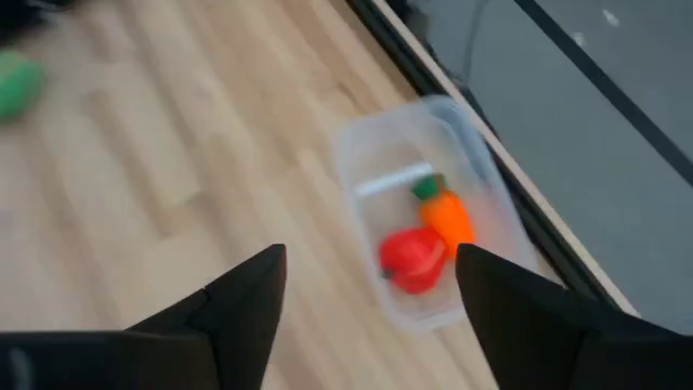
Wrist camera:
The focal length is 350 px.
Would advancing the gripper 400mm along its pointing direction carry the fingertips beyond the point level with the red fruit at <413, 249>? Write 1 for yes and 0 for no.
1
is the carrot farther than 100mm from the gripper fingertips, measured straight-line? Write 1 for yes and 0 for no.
1
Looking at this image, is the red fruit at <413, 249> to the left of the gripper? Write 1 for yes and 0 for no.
0
